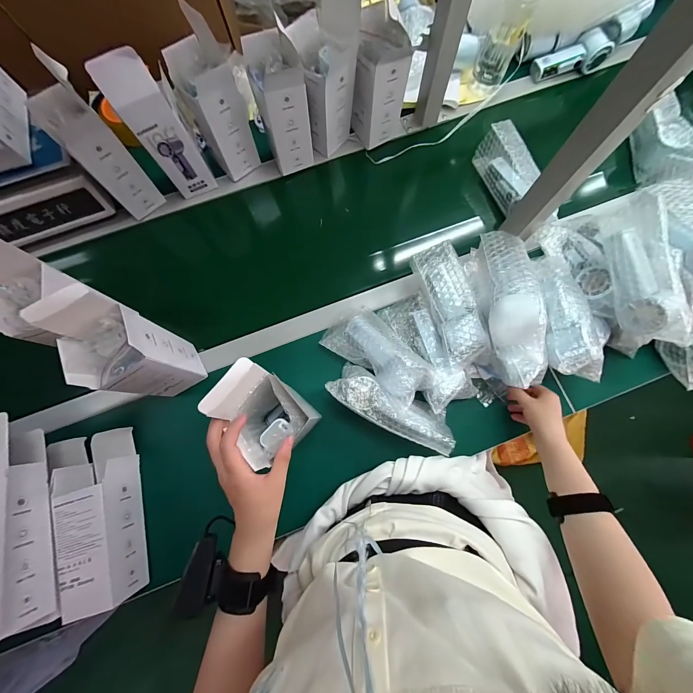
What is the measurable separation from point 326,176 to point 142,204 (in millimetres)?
378

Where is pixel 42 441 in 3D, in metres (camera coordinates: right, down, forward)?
(-0.459, 0.144, 0.462)

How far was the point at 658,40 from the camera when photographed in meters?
0.261

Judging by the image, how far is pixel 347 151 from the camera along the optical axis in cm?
66.6

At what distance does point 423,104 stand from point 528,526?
749 millimetres

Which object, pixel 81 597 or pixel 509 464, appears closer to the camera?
pixel 81 597

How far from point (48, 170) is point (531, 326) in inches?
32.52

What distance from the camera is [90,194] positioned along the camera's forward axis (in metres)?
0.564

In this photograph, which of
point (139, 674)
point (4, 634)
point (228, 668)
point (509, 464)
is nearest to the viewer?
point (228, 668)

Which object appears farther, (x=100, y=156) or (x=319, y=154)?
(x=319, y=154)

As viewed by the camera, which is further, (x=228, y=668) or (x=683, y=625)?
(x=228, y=668)

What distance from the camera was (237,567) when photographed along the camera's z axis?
317 mm

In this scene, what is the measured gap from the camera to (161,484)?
0.536m

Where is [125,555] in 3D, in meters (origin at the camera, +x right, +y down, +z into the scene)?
(-0.318, 0.301, 0.442)

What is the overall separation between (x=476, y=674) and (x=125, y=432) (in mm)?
555

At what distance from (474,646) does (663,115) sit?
3.035 ft

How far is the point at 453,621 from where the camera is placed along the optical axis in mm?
204

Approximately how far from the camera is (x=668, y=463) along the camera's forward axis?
3.897 feet

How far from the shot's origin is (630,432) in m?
1.262

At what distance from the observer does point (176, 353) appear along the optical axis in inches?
18.68

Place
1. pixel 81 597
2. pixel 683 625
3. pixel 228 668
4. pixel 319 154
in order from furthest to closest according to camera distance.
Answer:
pixel 319 154
pixel 81 597
pixel 228 668
pixel 683 625

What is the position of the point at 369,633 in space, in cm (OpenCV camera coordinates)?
(1.5, 19.0, 20.3)

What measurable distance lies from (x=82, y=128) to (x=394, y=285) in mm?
539
